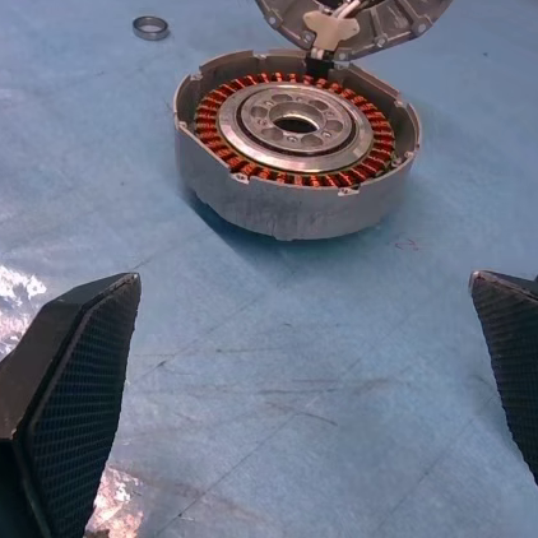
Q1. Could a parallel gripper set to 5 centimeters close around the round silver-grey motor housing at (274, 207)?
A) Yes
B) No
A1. B

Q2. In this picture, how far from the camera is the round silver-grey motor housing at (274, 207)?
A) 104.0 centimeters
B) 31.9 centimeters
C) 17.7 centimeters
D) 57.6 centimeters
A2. C

